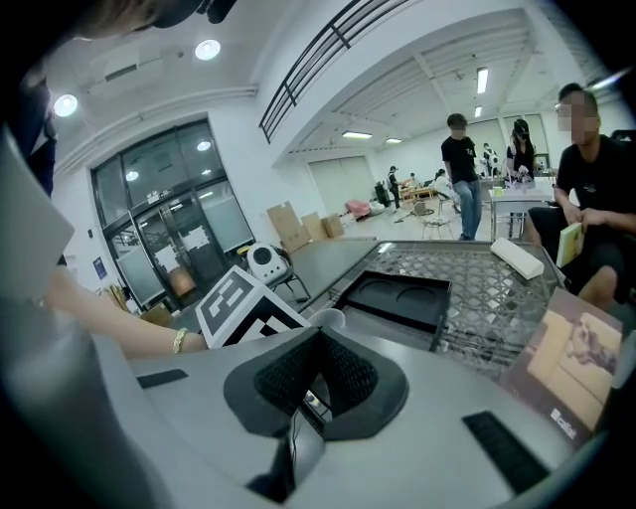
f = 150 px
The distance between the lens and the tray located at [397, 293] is 30 centimeters.
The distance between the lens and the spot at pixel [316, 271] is 241 centimeters.
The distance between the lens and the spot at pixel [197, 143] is 276 centimeters.
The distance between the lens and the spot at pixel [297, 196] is 420 centimeters.
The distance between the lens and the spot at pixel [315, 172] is 457 centimeters.
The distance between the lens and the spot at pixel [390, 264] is 48 centimeters.
